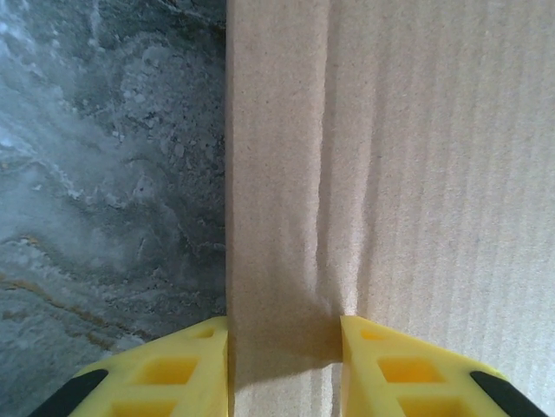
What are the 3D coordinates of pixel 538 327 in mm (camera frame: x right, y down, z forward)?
(100, 46, 130)

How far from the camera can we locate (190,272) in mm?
114

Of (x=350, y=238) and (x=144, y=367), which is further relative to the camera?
(x=350, y=238)

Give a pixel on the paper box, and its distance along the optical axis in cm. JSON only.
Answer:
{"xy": [286, 173], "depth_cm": 8.4}

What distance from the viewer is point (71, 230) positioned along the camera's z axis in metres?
0.082

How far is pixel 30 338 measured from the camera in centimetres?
7.6

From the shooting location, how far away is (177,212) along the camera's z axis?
0.108 meters

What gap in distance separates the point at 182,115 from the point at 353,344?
0.269 ft

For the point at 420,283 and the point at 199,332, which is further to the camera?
the point at 420,283

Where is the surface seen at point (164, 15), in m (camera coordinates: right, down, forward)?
(-0.035, -0.057, 0.099)

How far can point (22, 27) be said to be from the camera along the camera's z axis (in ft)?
0.233

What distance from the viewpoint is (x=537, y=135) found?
0.367 ft

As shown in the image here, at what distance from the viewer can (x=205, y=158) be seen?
0.116m

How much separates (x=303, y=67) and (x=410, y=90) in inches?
1.35

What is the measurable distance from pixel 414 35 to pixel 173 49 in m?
0.071

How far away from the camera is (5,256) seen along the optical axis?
7.1 centimetres

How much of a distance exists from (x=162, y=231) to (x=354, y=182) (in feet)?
0.193

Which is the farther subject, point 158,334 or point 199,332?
point 158,334
